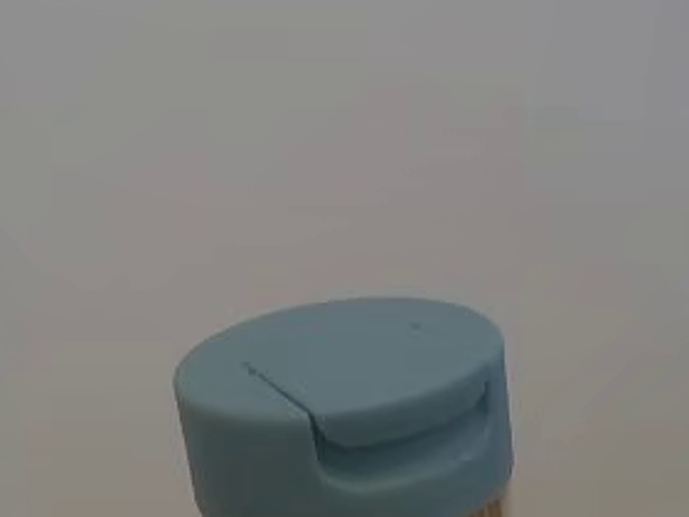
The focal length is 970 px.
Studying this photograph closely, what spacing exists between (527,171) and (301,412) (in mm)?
348

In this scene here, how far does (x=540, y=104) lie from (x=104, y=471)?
25.4cm

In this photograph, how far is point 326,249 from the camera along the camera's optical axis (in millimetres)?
437

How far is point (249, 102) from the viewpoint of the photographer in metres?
0.436

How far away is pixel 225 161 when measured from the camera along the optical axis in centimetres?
43.5

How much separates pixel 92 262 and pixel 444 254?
6.13 inches

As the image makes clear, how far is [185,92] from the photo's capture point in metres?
0.434

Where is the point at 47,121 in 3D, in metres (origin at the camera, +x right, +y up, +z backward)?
(-0.127, 0.058, -0.429)

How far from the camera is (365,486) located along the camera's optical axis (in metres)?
0.114

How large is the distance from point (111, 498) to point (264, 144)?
17.1 cm

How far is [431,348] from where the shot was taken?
12.6cm

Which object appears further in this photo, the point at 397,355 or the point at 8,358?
the point at 8,358

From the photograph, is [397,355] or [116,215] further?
[116,215]

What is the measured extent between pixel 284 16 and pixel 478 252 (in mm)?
134

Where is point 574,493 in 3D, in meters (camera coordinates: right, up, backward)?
(0.107, -0.109, -0.439)

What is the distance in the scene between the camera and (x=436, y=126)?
0.442m

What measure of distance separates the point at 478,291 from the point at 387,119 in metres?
0.087

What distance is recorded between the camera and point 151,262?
43.1 centimetres

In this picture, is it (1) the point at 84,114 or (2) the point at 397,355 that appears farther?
(1) the point at 84,114

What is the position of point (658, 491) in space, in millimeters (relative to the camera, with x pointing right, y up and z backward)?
(147, -109, -442)

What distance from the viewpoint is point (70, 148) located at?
430 mm
